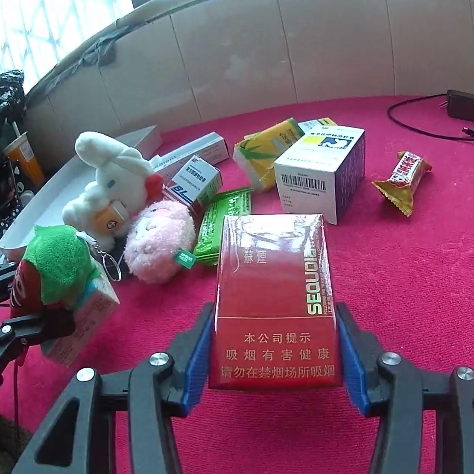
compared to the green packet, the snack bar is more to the right in this shot.
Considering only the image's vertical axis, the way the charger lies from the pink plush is up.
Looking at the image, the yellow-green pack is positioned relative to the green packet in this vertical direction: up.
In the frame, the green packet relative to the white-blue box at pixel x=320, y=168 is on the left.
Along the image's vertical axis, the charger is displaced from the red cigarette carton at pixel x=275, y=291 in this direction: up.
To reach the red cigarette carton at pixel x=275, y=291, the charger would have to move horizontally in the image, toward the left.
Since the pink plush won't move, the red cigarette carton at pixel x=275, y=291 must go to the left in the image to meet it.
